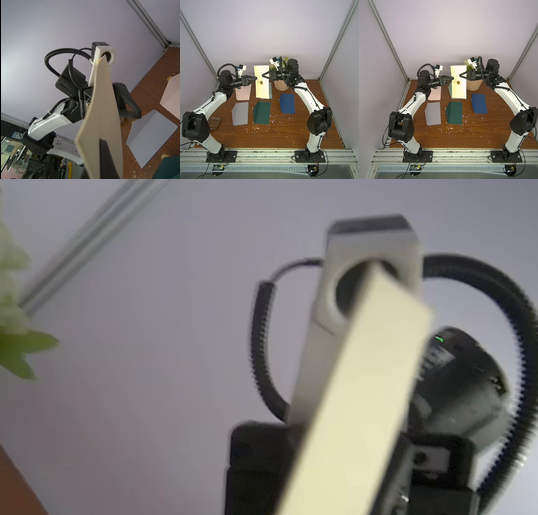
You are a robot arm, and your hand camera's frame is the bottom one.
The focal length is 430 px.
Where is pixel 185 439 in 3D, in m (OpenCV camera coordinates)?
(-0.138, 0.144, 0.718)

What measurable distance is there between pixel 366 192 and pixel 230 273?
8.19 inches

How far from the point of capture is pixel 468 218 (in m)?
0.750

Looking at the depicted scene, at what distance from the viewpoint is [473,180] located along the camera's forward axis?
749 mm

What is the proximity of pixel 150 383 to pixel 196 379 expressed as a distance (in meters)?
0.079

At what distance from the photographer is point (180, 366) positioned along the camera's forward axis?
723 mm

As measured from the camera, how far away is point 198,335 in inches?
28.66

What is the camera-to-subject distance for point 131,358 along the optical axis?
2.342 ft

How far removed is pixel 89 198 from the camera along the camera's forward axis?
69.6 centimetres

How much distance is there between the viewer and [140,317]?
71.7 centimetres

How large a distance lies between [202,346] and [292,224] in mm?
210

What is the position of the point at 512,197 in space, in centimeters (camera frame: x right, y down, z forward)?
(30.0, -17.2, 75.2)

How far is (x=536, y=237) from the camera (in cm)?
75.6

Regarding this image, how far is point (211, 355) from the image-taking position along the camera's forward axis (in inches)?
28.71

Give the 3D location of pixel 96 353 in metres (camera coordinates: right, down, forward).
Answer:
(-0.288, 0.006, 0.706)

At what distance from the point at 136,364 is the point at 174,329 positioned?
0.274 feet
